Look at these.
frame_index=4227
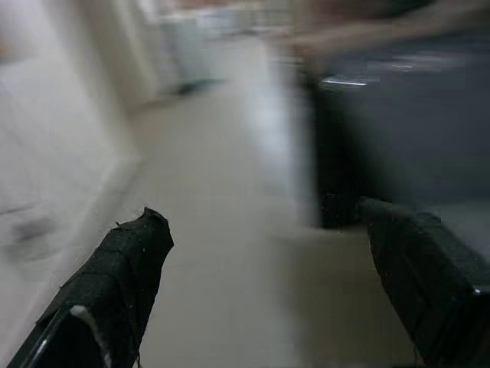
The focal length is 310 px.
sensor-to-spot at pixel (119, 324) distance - 6.9 centimeters
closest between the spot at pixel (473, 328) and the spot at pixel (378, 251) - the spot at pixel (473, 328)
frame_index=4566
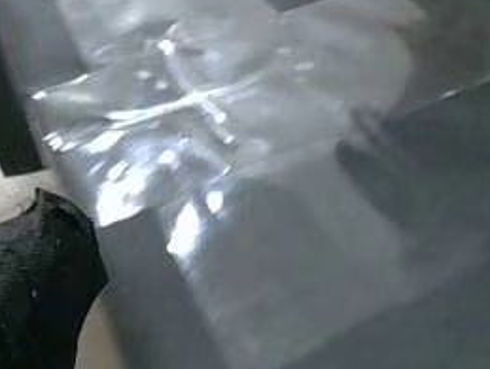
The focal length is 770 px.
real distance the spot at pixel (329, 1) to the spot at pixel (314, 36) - 1.9 centimeters
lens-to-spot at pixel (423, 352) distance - 15.2 centimeters
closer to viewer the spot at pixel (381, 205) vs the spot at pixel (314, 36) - the spot at pixel (381, 205)
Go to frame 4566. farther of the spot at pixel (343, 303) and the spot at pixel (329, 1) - the spot at pixel (329, 1)
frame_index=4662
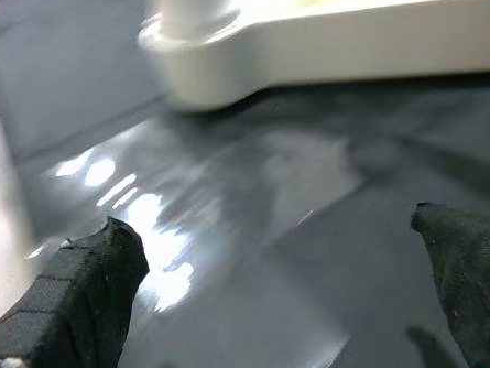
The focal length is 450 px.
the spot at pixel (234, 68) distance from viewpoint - 23.1 centimeters
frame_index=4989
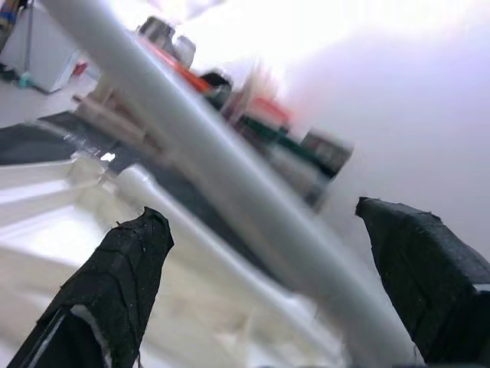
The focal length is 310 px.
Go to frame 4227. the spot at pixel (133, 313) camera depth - 7.4 centimeters
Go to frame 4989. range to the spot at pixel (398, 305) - 7.9 centimeters
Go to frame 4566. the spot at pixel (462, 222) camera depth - 17.2 centimeters
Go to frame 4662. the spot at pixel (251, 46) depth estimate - 22.8 centimeters
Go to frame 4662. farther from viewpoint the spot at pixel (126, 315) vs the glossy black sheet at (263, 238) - the glossy black sheet at (263, 238)
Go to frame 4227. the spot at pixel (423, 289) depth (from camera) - 7.1 centimeters
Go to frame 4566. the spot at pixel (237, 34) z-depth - 23.4 centimeters
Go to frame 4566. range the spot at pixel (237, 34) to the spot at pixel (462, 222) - 9.7 centimeters
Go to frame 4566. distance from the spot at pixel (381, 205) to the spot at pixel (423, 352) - 4.0 centimeters
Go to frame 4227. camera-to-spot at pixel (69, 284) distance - 6.6 centimeters
